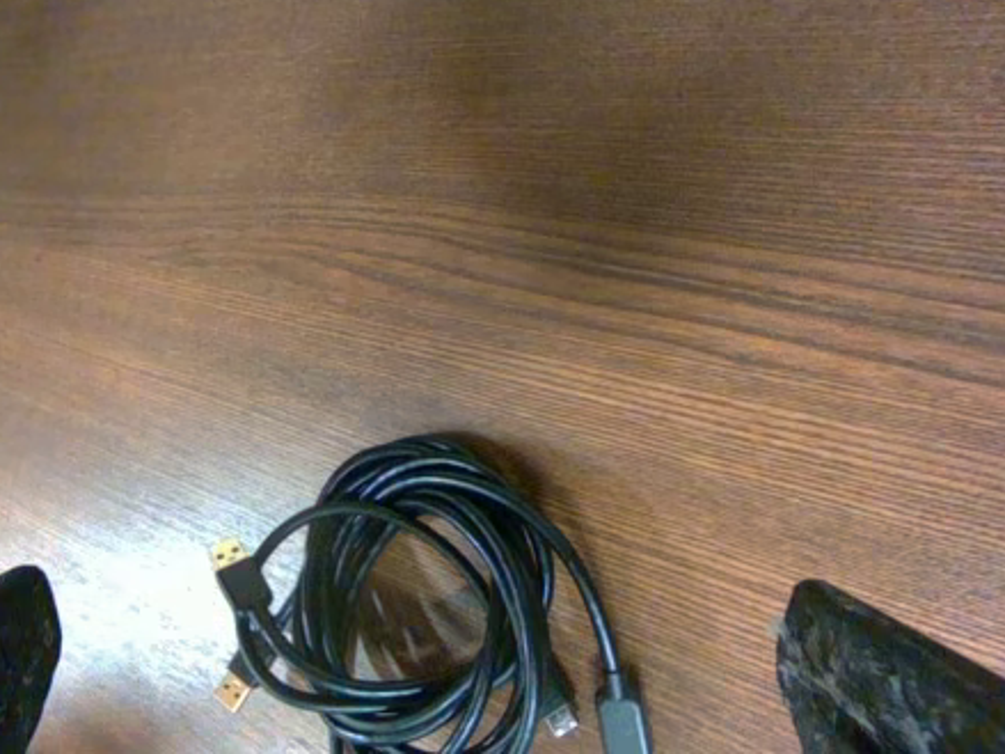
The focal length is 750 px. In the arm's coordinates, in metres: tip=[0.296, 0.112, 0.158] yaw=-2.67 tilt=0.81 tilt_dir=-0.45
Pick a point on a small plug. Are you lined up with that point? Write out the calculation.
Small plug: at (619, 700)
Going straight down, the gripper lands at: (714, 540)
Error right in the picture ≈ -0.029 m
Error up in the picture ≈ -0.049 m
Picture right, in the arm's axes = (cos(yaw), sin(yaw)) = (cos(-2.67), sin(-2.67)) = (-0.891, -0.454)
Picture up, in the arm's axes = (-sin(yaw), cos(yaw)) = (0.454, -0.891)
Move = error right × picture right + error up × picture up = -0.029 × (-0.891, -0.454) + (-0.049) × (0.454, -0.891) = (0.004, 0.057) m
New position = tip + move = (0.296, 0.112) + (0.004, 0.057) = (0.300, 0.169) m
Length of the move = √(0.004² + 0.057²) = 0.057 m
Lined up (within 0.02 m)? 0.057 ≥ 0.02, so no
